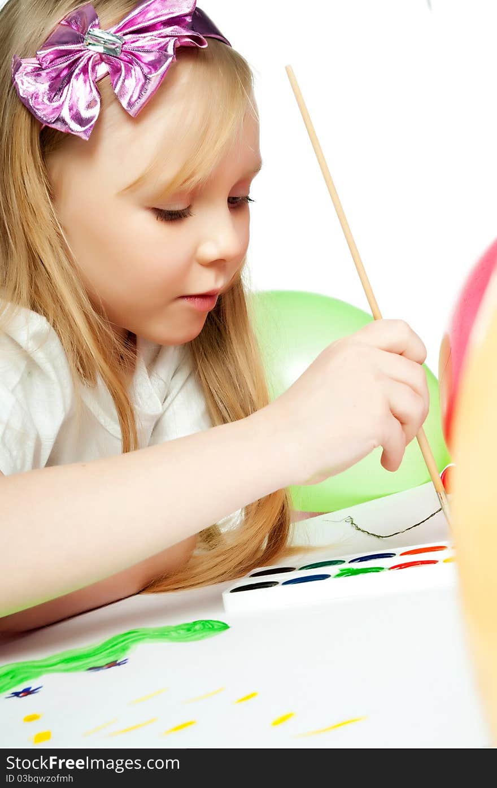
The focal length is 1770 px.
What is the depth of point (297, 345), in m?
1.056
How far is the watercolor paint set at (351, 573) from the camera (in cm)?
80.0
